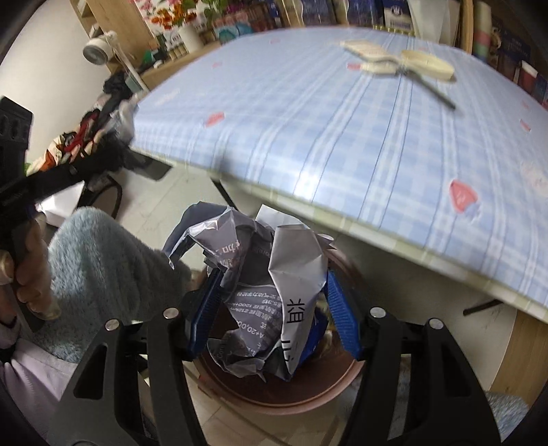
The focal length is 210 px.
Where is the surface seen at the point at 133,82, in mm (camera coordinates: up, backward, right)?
(1121, -1154, -1153)

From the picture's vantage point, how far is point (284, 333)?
0.09 meters

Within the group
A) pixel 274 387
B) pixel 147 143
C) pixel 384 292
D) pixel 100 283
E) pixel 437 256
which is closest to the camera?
pixel 437 256

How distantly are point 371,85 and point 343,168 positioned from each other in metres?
0.14

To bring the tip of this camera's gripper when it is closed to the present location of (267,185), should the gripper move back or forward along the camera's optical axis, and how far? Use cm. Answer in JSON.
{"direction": "forward", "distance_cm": 4.5}

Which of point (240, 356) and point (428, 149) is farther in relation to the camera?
point (428, 149)

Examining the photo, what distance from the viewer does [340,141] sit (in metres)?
0.15

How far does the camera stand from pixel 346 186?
5.61 inches

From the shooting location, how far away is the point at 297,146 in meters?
0.17

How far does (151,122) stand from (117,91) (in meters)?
1.55

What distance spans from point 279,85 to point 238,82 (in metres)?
0.09

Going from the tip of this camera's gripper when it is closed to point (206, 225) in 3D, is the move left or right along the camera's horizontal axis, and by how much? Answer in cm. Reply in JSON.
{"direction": "left", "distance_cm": 3.7}

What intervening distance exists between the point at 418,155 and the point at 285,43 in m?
0.43

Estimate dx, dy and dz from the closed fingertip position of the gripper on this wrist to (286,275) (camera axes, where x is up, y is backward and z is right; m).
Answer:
(0.010, 0.030, 0.005)

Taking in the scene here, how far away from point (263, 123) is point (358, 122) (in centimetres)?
9.0

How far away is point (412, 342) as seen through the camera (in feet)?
0.18

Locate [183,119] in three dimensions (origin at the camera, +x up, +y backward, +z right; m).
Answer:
(0.142, -0.254, -0.129)

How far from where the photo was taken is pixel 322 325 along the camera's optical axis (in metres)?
0.34

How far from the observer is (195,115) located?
0.25m

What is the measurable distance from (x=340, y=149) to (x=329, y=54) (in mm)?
258

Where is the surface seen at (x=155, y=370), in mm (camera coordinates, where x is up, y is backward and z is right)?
(-44, -42, -34)

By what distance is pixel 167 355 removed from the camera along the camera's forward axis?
0.05 metres

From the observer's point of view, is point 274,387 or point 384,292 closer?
point 274,387

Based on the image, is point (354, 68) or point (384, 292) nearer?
point (354, 68)

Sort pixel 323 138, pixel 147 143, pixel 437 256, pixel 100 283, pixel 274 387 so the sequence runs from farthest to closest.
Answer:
pixel 147 143, pixel 274 387, pixel 100 283, pixel 323 138, pixel 437 256

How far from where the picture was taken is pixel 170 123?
26.1 cm

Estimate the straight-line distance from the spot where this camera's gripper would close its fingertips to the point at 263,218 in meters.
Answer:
0.04
